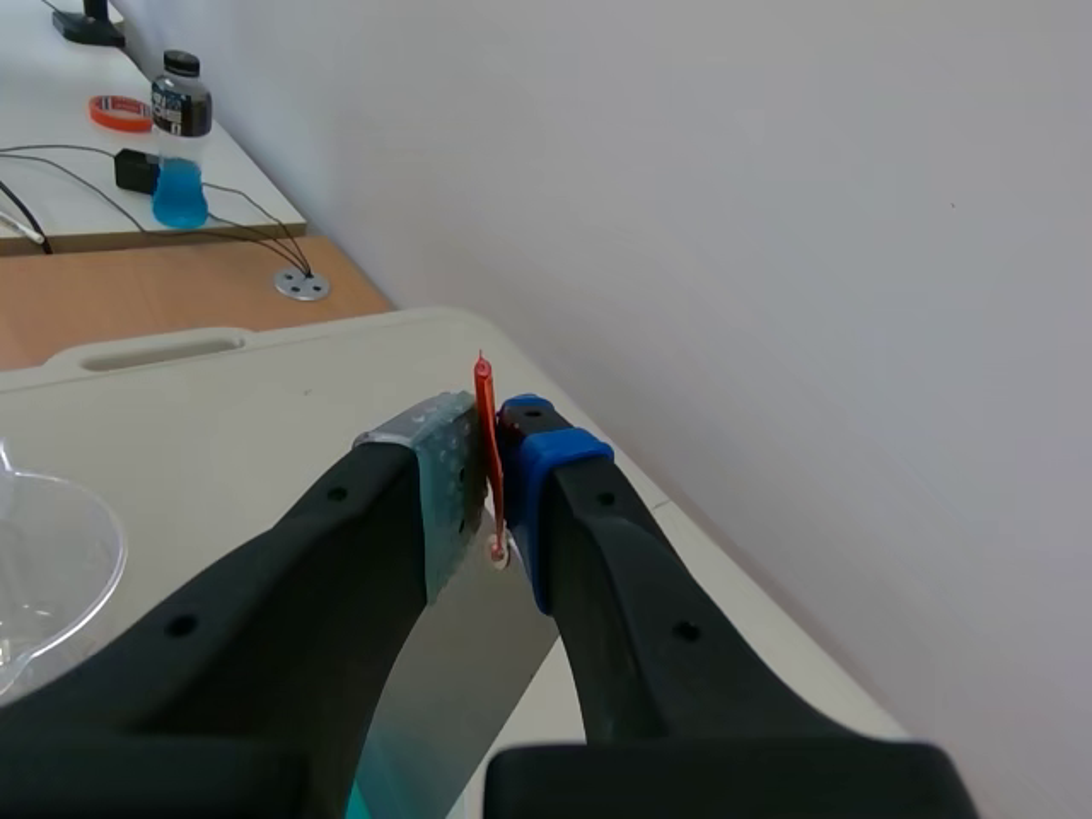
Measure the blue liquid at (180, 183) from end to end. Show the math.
Actual span ≈ 9.2 cm
Opposite edges: (180, 159), (180, 227)
Span in pixels = 227 - 159 = 68 px
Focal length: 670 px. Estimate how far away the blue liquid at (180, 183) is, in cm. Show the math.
Distance = focal length × actual span / span in pixels = 670 × 9.2 / 68 = 90.6 cm
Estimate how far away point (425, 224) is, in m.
0.863
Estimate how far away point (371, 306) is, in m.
0.952
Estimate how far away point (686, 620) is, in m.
0.067
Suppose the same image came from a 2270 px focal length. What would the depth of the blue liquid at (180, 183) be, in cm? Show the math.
Distance = focal length × actual span / span in pixels = 2270 × 9.2 / 68 = 307.1 cm
